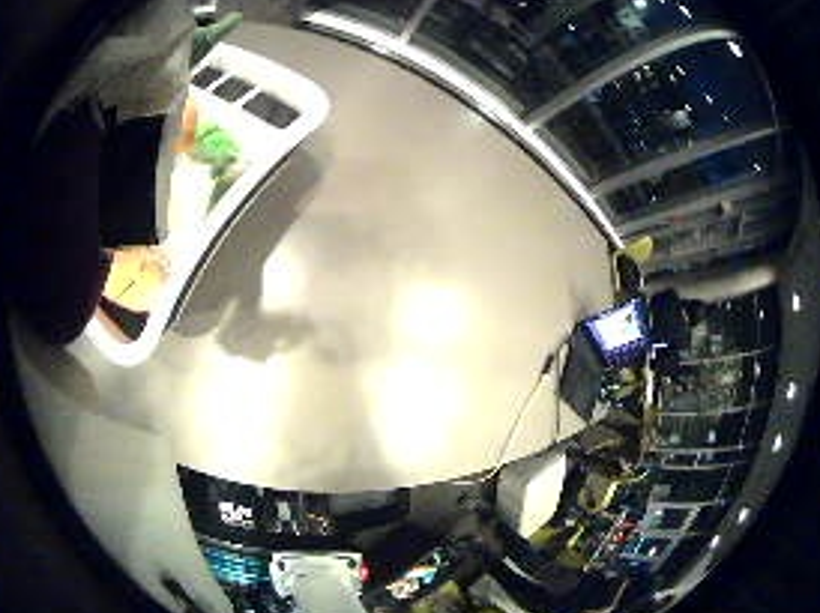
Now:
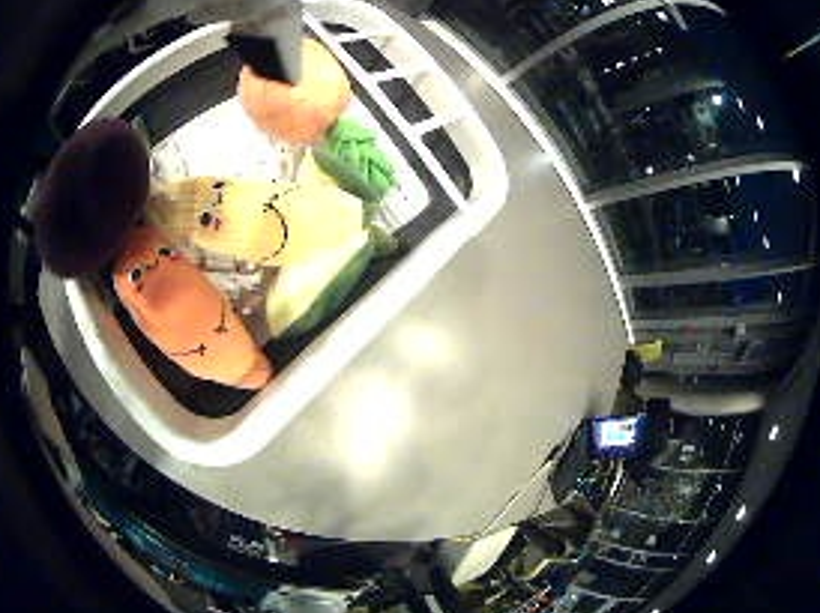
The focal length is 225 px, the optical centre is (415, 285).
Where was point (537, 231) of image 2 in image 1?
[438, 149]
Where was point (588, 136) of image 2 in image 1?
[511, 65]
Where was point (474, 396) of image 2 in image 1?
[409, 312]
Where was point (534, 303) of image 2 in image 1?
[455, 213]
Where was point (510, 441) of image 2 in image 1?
[482, 355]
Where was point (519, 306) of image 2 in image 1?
[435, 218]
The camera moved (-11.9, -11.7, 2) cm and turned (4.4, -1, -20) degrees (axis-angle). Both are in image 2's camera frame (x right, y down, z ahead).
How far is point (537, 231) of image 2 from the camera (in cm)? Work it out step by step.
In image 1: (438, 149)
Lens distortion: too large to triangulate
Depth ≈ 46.7 cm
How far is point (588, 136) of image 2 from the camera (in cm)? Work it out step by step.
In image 1: (511, 65)
Lens distortion: too large to triangulate
Depth ≈ 218.1 cm
